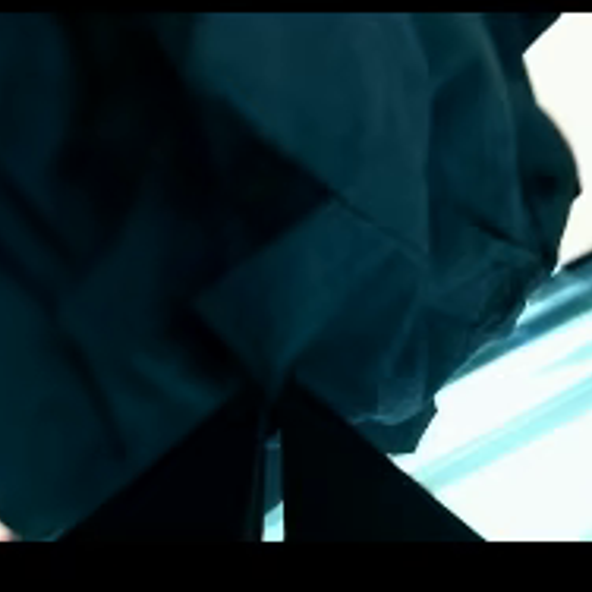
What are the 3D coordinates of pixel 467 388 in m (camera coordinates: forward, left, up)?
(0.341, -0.076, -0.041)

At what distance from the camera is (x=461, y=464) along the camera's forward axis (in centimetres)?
35.4

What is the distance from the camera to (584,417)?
14.37 inches

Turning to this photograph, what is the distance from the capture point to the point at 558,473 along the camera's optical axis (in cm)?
37.3

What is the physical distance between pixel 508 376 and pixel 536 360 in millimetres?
15

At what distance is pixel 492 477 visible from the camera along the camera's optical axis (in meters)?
0.362

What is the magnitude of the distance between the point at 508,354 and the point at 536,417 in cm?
3.8

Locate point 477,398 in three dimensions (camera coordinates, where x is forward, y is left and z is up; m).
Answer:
(0.344, -0.081, -0.046)

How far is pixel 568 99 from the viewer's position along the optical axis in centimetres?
31.1

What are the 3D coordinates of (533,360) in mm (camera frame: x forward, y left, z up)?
(347, -107, -29)

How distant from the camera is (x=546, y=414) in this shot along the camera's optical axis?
0.358m

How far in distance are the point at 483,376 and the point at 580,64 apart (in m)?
0.136

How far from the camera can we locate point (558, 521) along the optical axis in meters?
0.383

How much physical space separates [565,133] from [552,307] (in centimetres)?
7.6

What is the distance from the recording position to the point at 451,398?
340mm

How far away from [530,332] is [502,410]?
39mm

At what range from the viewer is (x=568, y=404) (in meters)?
0.360
